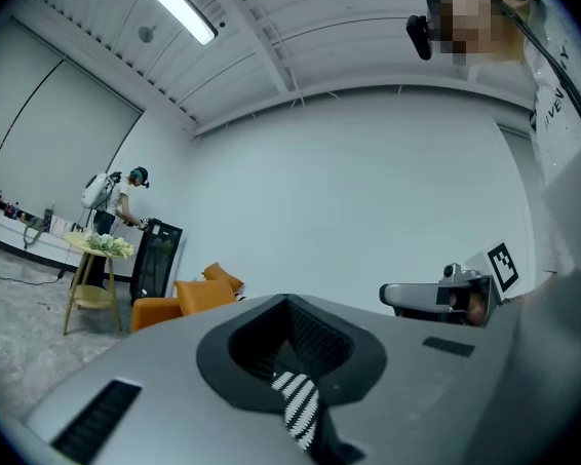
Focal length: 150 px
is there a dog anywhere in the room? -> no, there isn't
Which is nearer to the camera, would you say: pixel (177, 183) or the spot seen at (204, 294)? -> the spot seen at (204, 294)
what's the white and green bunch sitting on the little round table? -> a bunch of flowers
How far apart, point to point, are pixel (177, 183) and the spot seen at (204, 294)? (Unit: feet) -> approx. 7.4 ft
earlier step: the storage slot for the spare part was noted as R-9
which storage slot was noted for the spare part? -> the spare part's storage slot was noted as R-9.
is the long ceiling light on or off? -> it's on
